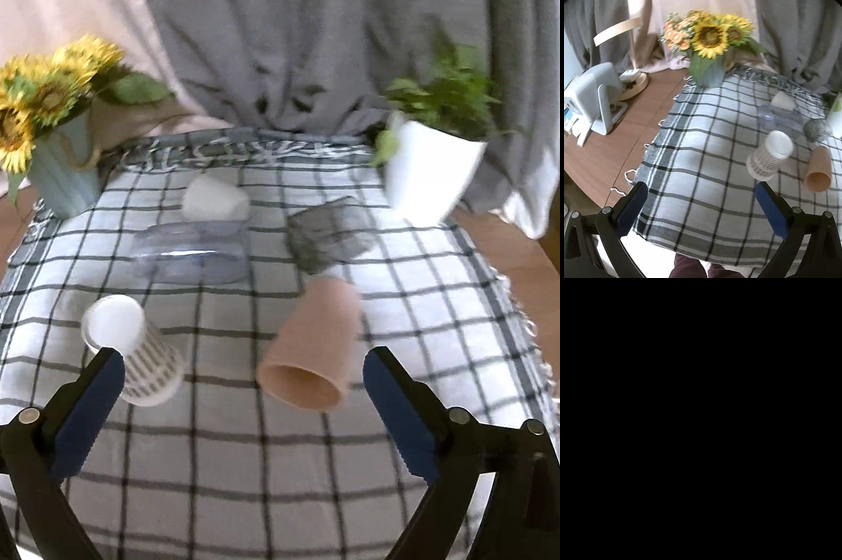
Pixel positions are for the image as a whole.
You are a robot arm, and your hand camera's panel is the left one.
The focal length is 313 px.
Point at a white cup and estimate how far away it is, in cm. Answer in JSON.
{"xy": [216, 206], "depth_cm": 36.3}
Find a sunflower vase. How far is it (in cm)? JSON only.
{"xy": [61, 168], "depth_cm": 37.9}
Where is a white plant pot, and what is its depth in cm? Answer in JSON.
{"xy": [427, 173], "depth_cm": 34.0}
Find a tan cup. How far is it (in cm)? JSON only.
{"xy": [312, 353], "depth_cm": 21.6}
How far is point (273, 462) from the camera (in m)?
0.220
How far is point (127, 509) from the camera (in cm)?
18.9
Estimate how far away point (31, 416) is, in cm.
6.4
